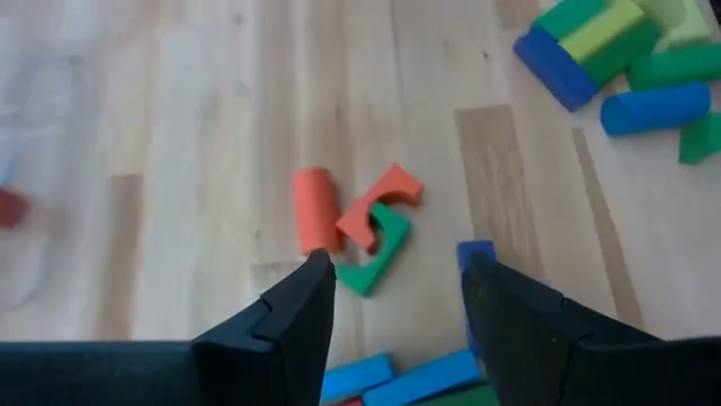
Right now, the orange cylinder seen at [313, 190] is 163mm from the gripper tips.
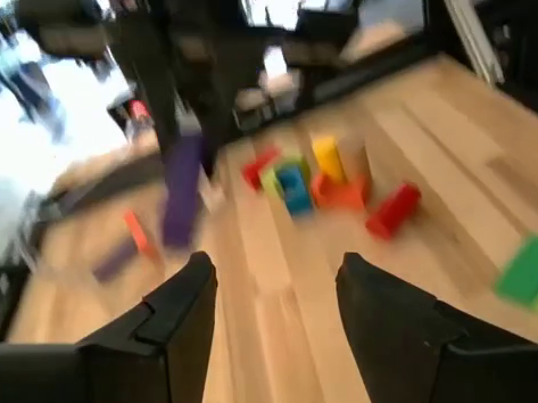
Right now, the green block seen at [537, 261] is 296mm from the gripper tips.
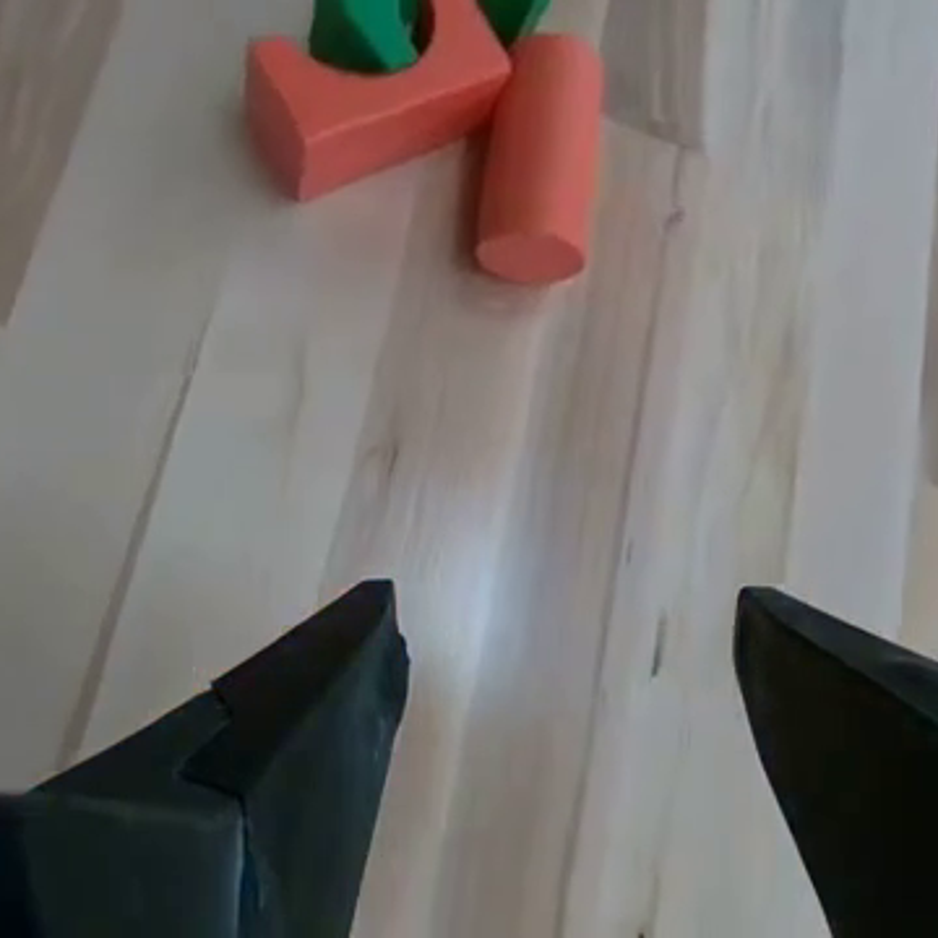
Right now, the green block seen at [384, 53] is 163mm from the gripper tips.
